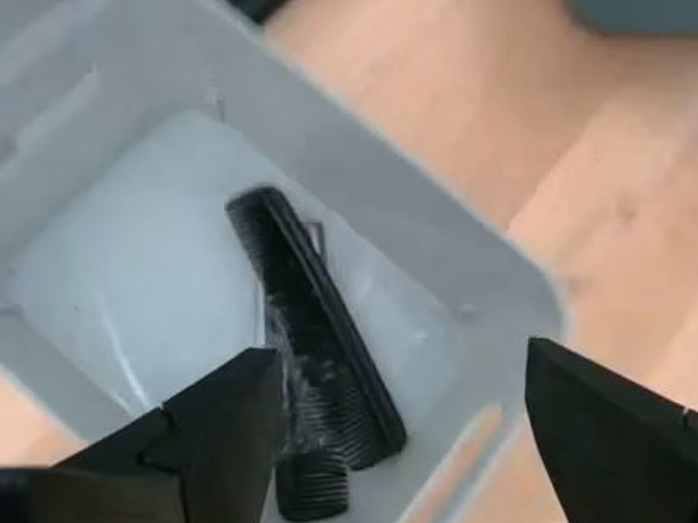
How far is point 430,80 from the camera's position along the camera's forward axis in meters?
0.275

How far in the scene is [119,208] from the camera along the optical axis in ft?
0.802

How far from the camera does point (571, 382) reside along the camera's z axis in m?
0.086

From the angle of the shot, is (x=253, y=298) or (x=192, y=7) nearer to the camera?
(x=192, y=7)

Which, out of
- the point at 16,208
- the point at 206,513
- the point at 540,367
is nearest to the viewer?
the point at 206,513

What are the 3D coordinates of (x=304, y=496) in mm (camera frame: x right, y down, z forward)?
(-18, 94, 219)

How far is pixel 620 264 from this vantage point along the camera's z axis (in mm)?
261

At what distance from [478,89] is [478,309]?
118 millimetres

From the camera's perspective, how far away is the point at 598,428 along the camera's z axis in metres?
0.078

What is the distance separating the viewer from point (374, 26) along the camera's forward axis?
0.916 feet

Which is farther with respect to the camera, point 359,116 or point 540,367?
point 359,116

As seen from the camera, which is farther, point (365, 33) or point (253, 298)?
point (365, 33)

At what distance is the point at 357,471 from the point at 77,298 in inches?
5.48

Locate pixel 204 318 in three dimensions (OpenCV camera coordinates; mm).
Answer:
(-62, 24, 237)

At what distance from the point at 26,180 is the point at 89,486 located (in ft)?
0.663

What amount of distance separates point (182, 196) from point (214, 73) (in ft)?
0.187

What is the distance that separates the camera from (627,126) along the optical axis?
0.913 feet

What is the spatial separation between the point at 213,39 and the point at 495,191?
144 millimetres

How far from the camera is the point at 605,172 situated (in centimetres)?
27.1

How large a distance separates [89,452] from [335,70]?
240mm

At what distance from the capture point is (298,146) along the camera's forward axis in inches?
8.87

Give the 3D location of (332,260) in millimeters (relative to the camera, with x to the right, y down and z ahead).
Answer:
(-8, 0, 247)

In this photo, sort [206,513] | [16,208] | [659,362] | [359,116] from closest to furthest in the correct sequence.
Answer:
[206,513]
[359,116]
[16,208]
[659,362]
